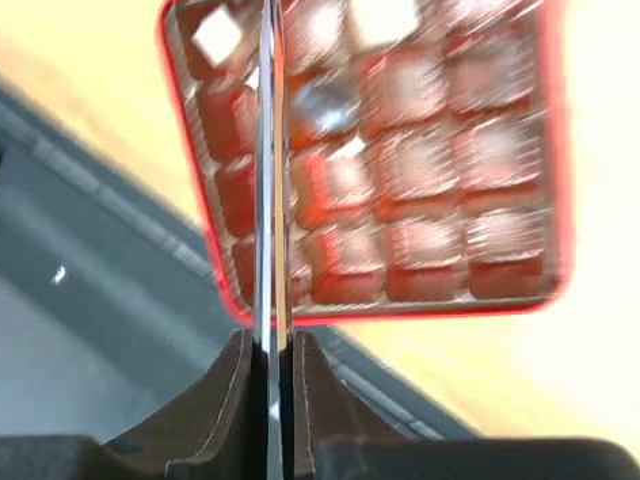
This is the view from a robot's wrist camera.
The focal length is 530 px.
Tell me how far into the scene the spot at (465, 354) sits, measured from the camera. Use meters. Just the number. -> 0.337
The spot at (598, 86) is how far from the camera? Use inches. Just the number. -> 10.8
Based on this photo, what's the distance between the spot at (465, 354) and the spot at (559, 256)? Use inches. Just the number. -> 4.2
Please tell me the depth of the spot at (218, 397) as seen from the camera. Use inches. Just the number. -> 3.7
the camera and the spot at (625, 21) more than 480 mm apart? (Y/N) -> N
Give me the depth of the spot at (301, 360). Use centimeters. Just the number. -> 11.7
